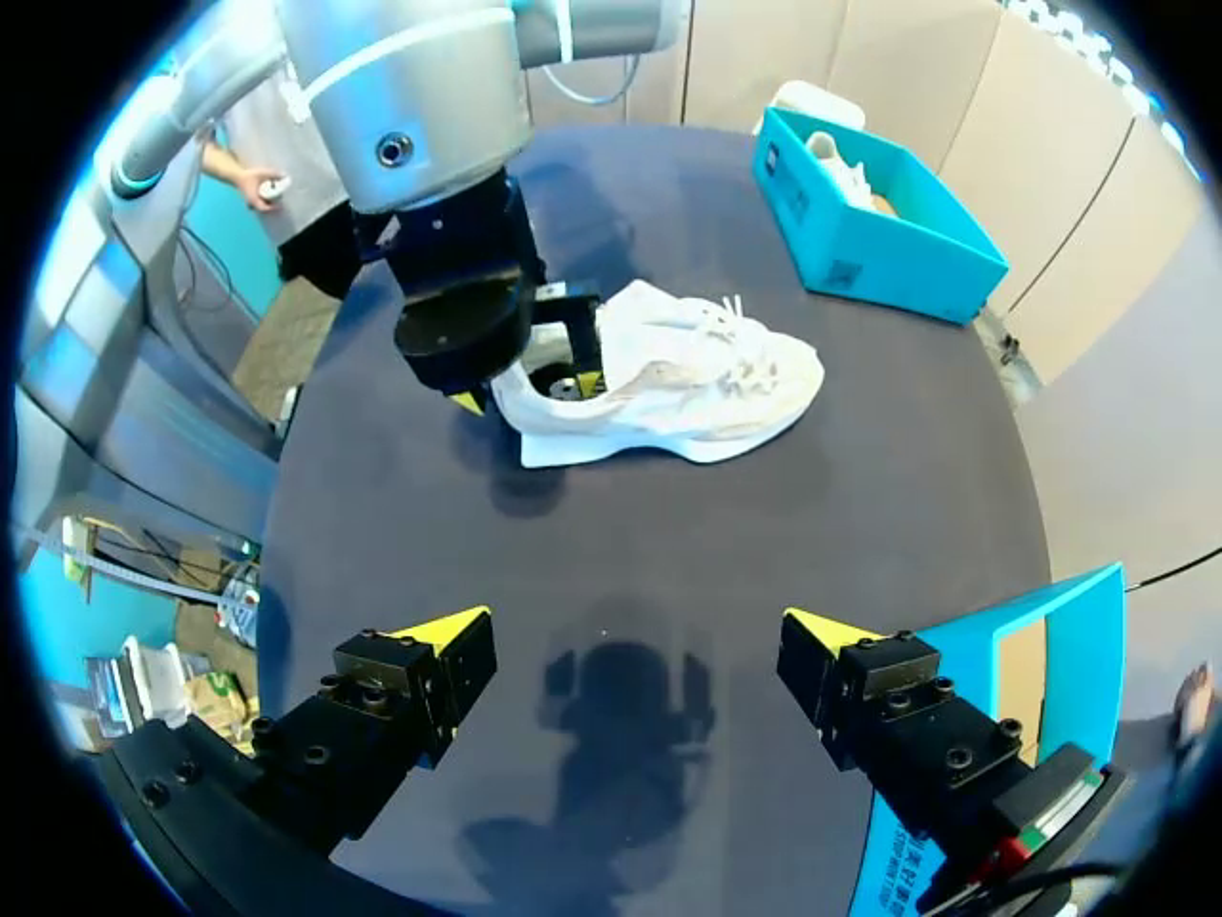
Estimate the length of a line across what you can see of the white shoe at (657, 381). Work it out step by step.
Physical span ≈ 12.1 cm
Edge pixels: (655, 297), (659, 447)
Span in the image = √((659 − 655)² + (447 − 297)²) = 150 px
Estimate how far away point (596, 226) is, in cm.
47.7
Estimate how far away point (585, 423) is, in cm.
28.4
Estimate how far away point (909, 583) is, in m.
0.311
